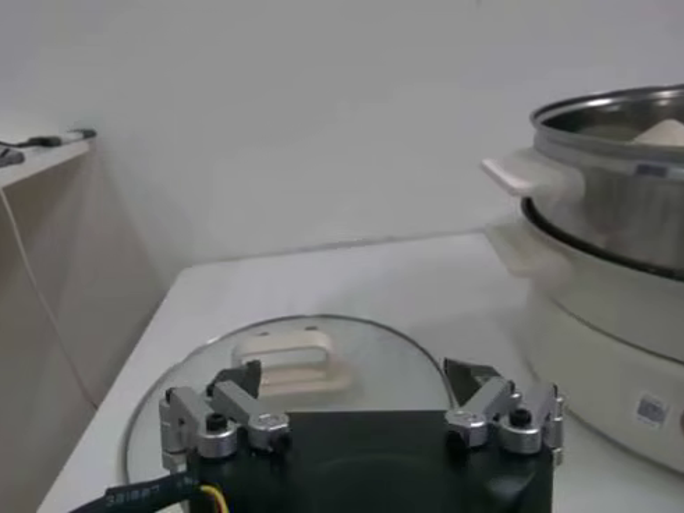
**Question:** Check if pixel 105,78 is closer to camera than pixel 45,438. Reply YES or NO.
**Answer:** YES.

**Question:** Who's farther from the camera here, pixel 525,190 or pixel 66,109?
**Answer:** Pixel 66,109.

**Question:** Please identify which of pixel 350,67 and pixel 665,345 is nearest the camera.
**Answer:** Pixel 665,345.

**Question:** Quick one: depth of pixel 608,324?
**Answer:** About 30.4 cm.

